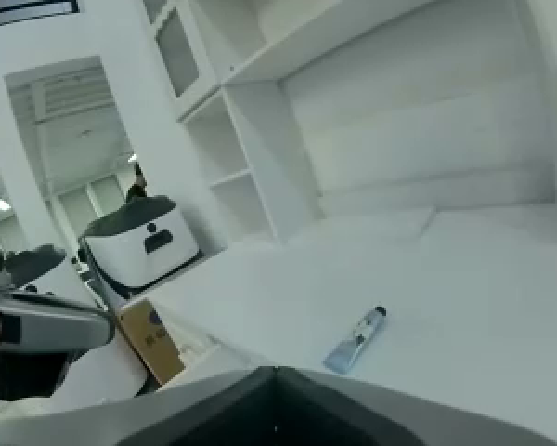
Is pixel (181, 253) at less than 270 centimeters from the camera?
Yep.

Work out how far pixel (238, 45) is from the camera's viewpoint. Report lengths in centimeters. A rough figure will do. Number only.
78

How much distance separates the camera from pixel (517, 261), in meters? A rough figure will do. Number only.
0.38

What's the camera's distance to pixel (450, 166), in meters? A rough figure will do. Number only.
0.64

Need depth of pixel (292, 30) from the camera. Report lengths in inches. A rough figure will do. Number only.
21

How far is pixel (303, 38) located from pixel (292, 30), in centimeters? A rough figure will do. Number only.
6

